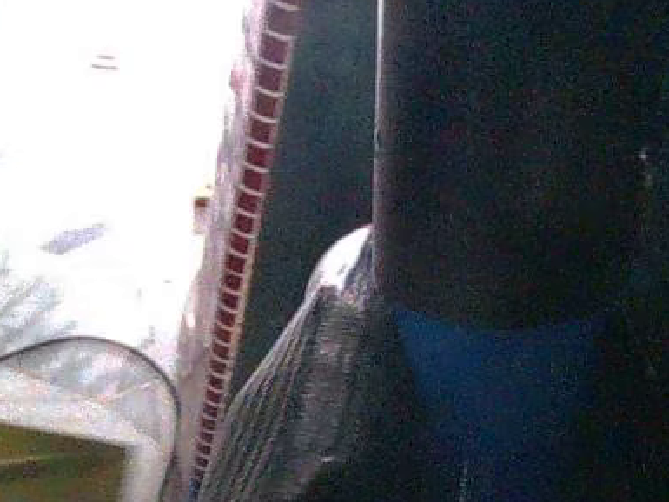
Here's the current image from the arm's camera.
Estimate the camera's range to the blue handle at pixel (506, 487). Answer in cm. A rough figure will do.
Roughly 7 cm from the viewpoint.
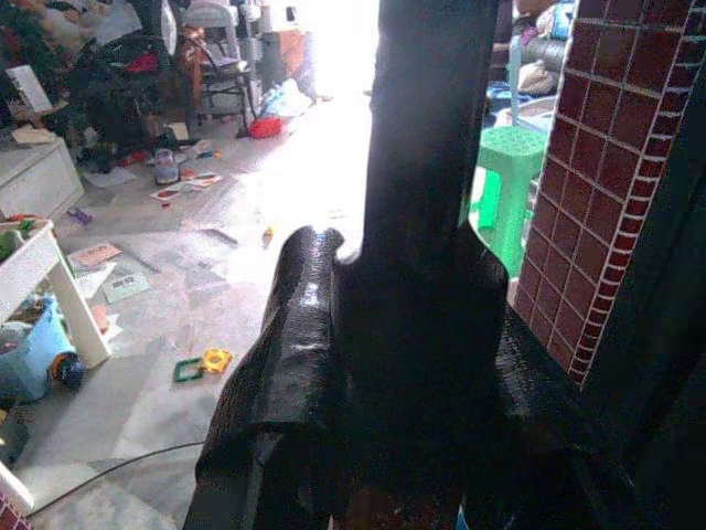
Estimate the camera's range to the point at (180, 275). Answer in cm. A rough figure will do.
Roughly 124 cm from the viewpoint.
